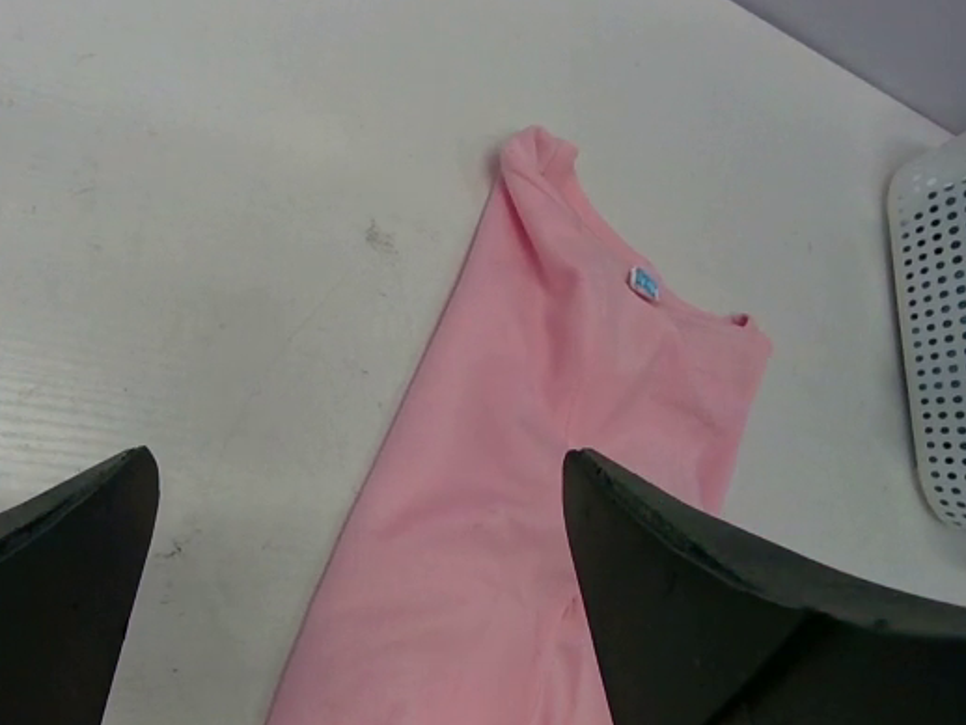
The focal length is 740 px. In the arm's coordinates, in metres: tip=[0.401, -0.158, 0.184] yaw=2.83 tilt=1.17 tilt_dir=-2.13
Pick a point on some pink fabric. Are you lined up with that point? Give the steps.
Pink fabric: pixel (441, 696)
Where the gripper would land if lowered straight down: (167, 497)
Error right in the image ≈ 0.131 m
Error up in the image ≈ -0.086 m
Image right, in the arm's axes = (cos(yaw), sin(yaw)) = (cos(2.83), sin(2.83)) = (-0.952, 0.307)
Image up, in the arm's axes = (-sin(yaw), cos(yaw)) = (-0.307, -0.952)
Move = error right × image right + error up × image up = 0.131 × (-0.952, 0.307) + (-0.086) × (-0.307, -0.952) = (-0.098, 0.122) m
Target = tip + move = (0.401, -0.158) + (-0.098, 0.122) = (0.303, -0.036) m
Distance to move = √((-0.098)² + 0.122²) = 0.156 m
Lined up (within 0.02 m)? 0.156 ≥ 0.02, so no
